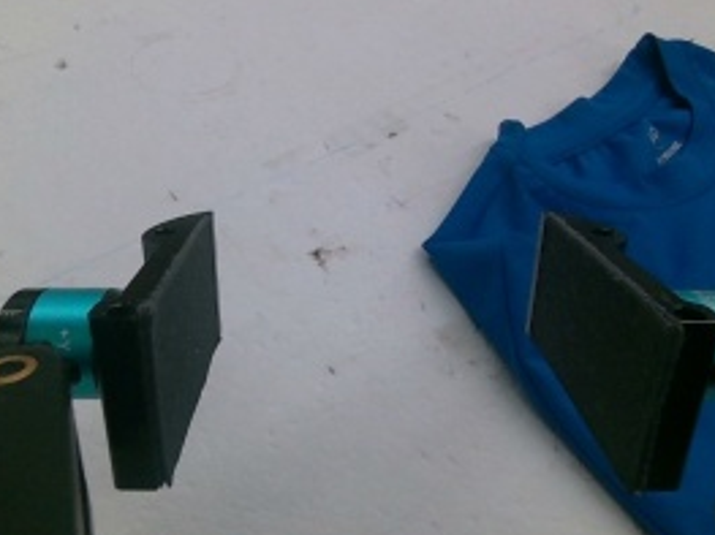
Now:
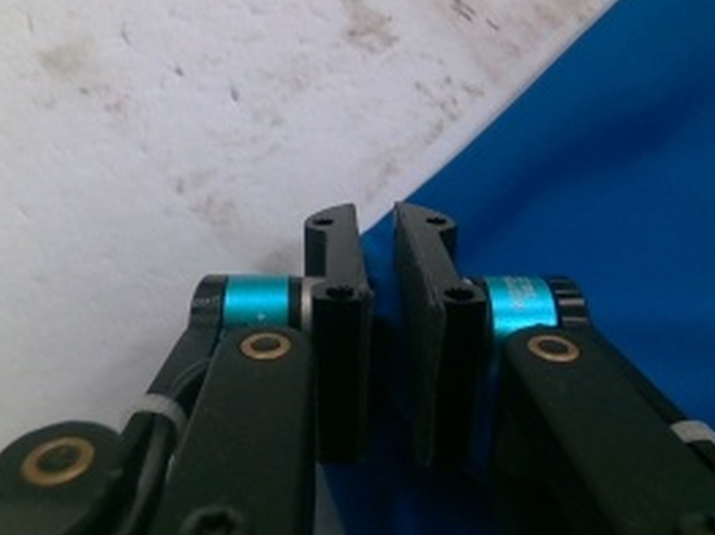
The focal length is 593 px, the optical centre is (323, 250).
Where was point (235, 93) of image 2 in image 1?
hidden
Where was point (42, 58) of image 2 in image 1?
[437, 334]
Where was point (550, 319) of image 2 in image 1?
on the gripper
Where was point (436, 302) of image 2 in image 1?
on the gripper
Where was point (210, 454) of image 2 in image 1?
on the gripper
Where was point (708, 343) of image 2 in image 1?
out of view
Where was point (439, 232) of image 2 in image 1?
on the gripper
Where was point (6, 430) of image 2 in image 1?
out of view
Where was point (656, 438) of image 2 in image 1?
on the gripper
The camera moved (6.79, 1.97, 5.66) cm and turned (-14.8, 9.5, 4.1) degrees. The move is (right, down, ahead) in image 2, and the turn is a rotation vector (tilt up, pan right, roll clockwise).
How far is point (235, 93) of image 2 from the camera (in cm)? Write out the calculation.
In image 1: hidden, so can't triangulate
Estimated depth ≈ 13.8 cm
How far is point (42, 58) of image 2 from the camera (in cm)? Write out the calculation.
In image 1: (437, 334)
Lens distortion: small
Without the rotation = (437, 334) rotated by (14.8, -9.5, -4.1) degrees = (337, 175)
Shift in x = 337 − 42 = 295 px
Pixels from centre = 337 − 323 = 14 px
Depth = (focal length × move right − pixels from centre × move ahead) / shift = (593 × 6.79 − 14 × 5.66) / 295 = (4026.47 − 79.24) / 295 = 3947.23 / 295 = 13.4 cm
